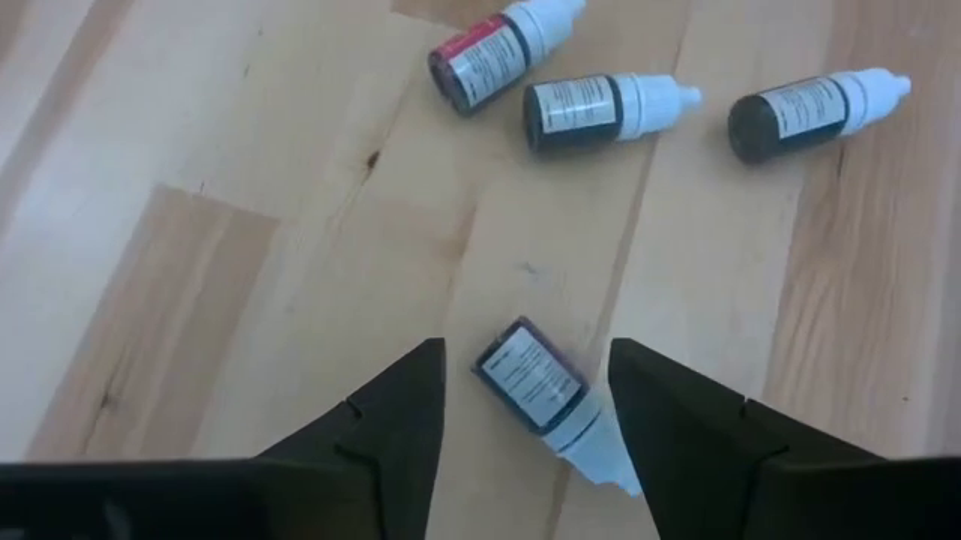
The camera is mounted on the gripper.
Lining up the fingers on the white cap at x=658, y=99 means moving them 3.6 cm to the right and 5.3 cm up.
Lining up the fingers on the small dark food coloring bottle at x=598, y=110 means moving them 2.0 cm to the right and 5.1 cm up.
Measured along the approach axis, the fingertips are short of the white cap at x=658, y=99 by 4.1 cm.
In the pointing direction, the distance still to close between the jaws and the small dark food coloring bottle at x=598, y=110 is 3.7 cm.
